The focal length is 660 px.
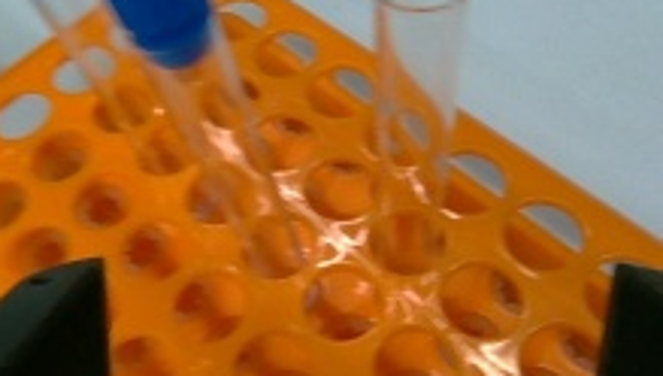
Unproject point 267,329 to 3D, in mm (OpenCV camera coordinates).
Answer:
(-15, 33, 149)

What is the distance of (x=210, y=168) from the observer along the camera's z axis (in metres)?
0.132

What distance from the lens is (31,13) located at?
0.290 m

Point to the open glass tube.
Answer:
(419, 77)

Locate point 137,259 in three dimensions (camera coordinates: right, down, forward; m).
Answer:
(-0.050, 0.018, 0.165)

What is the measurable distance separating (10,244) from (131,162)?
0.038 m

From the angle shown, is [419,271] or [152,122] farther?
[152,122]

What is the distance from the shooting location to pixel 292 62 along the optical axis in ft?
0.644

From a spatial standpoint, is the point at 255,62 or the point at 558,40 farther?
the point at 558,40

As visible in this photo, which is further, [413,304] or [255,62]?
[255,62]

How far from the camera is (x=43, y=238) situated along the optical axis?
17.1 cm

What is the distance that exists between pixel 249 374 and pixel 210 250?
0.034 meters

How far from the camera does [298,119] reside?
0.183 metres

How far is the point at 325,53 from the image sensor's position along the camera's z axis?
0.638 feet

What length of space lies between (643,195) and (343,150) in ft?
0.342

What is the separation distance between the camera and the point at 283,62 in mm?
197

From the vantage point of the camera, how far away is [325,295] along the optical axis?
0.155 metres

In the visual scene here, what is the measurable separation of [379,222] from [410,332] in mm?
28
